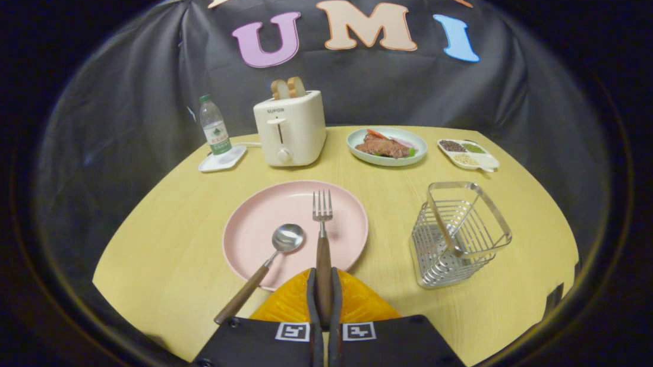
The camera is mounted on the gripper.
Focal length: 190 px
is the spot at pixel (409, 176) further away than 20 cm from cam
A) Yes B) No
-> A)
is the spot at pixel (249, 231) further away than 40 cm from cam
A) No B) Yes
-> A)
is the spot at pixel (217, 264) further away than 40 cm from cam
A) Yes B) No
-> B)
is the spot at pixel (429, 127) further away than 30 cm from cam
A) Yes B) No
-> A)
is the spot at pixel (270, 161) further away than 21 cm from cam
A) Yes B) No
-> A)
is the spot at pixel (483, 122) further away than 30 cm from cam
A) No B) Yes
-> B)
